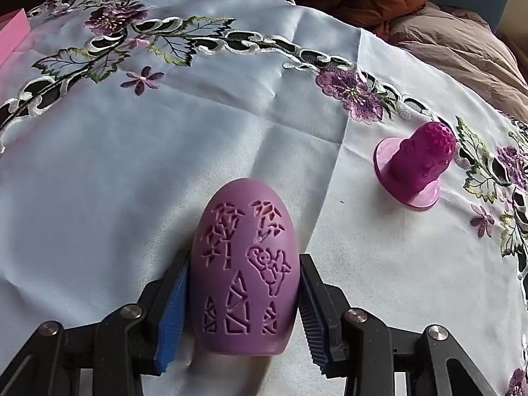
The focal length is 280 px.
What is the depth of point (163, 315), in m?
0.077
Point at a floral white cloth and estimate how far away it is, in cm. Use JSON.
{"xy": [148, 88], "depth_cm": 17.0}
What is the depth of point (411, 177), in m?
0.153
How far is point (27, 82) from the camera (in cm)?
16.7
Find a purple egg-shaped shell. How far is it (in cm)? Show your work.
Position in the image: (243, 271)
Edges: (191, 263), (299, 270)
Span in the image = √((299 − 191)² + (270 − 263)²) = 108 px
True span ≈ 4.1 cm
Depth = focal length × true span ÷ span in the image = 280 × 4.1 ÷ 108 = 10.6 cm
